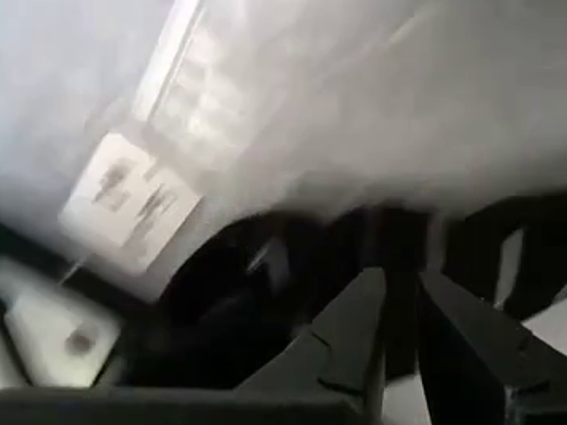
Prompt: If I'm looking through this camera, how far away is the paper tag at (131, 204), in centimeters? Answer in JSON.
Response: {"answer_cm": 16}

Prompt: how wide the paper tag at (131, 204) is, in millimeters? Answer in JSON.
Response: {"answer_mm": 33}

